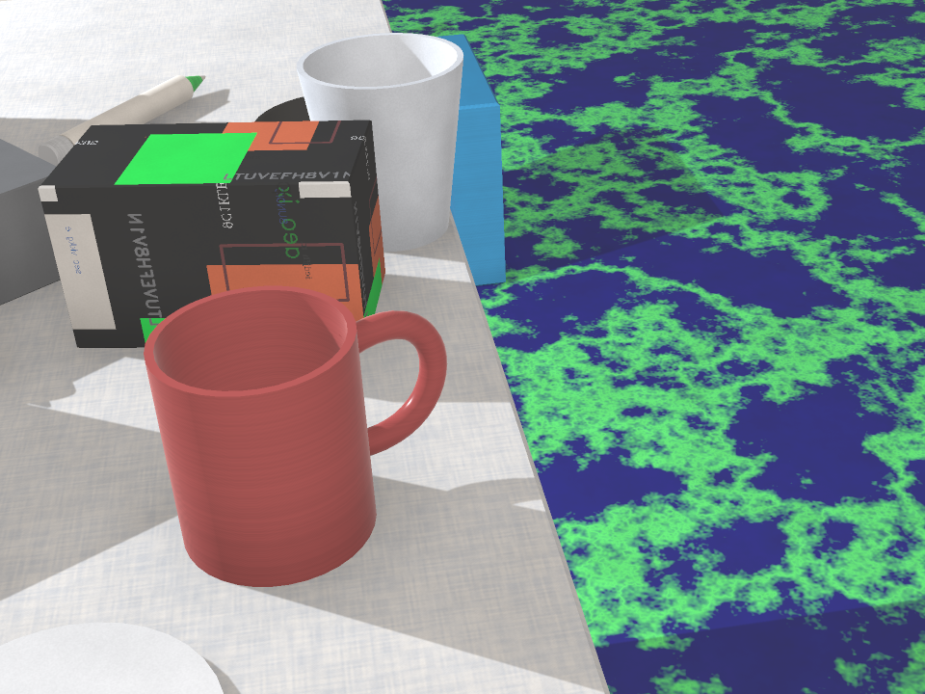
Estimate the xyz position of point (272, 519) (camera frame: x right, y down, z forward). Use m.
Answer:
(-0.060, 0.054, 0.397)

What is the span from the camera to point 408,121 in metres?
0.57

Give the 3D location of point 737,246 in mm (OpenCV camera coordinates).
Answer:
(469, -172, 2137)

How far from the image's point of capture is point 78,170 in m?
0.52

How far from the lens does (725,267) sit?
207.6cm

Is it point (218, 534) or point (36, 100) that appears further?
point (36, 100)

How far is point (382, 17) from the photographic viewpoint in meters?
0.93

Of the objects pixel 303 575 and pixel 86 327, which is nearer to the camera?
pixel 303 575

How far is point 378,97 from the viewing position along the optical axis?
557mm

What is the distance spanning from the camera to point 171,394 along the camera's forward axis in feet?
1.25

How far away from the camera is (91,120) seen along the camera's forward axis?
733 millimetres

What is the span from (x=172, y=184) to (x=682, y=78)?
2.47 metres

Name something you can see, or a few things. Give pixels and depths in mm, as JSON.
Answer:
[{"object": "marker", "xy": [126, 114], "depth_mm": 749}, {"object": "cup", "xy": [396, 120], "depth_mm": 565}]

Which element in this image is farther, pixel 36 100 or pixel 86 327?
pixel 36 100

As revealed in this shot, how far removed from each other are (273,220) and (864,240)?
5.907 feet

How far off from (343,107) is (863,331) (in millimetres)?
1480

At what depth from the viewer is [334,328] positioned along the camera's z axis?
1.379 ft

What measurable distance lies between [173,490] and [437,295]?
0.630 feet
